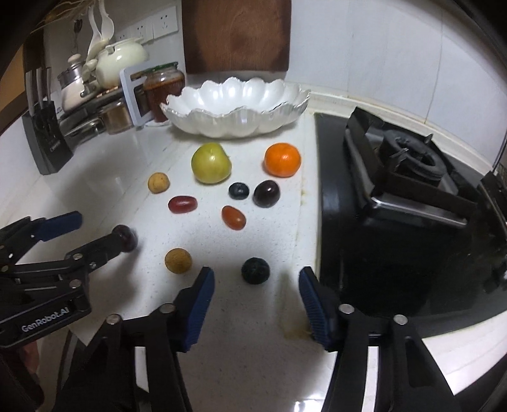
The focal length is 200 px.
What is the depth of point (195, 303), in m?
0.08
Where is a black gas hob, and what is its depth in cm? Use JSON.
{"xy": [412, 243], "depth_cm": 16.2}
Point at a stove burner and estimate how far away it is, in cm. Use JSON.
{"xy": [402, 152], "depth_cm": 17.1}
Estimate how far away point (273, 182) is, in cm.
19.5
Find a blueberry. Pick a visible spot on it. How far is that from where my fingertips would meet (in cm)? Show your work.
Where the fingertips would meet: at (257, 271), depth ≈ 12.9 cm
Blueberry: at (238, 190), depth ≈ 20.7 cm
Forward = object depth - fingertip depth = 20.7 - 12.9 = 7.8 cm
Right of the fingertips ≈ -2.0 cm
Down from the fingertips ≈ -6.5 cm
Distance = sqrt(forward^2 + right^2 + down^2) = sqrt(7.8^2 + (-2.0)^2 + (-6.5)^2) = 10.3 cm
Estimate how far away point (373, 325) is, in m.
0.06
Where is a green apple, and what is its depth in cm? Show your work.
Location: (212, 166)
Opposite edges: (193, 172), (227, 155)
Size in pixels = sqrt((227 - 193)^2 + (172 - 155)^2) = 38 px
Actual size ≈ 4.2 cm
Depth = focal length * actual size / size in pixels = 200 * 4.2 / 38 = 22.1 cm
